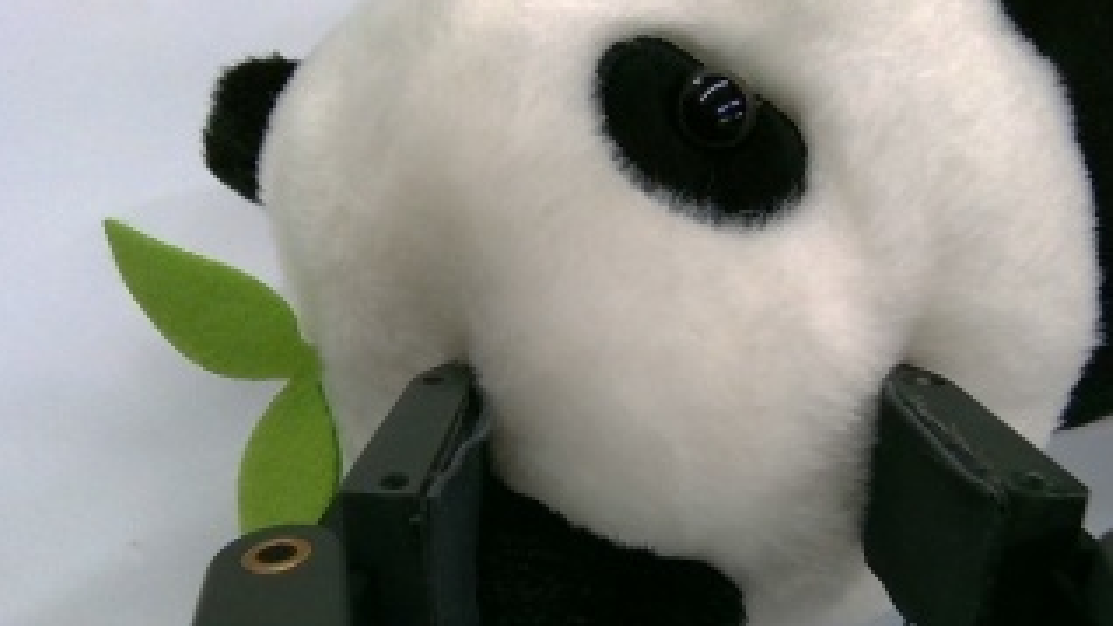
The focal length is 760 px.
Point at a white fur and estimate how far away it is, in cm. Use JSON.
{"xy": [684, 347], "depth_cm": 10.9}
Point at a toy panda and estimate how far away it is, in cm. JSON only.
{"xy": [677, 187], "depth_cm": 10.9}
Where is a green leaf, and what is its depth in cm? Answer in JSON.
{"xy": [215, 309], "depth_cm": 13.3}
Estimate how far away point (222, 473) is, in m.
0.154
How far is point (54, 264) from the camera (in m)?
0.175
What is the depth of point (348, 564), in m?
0.071
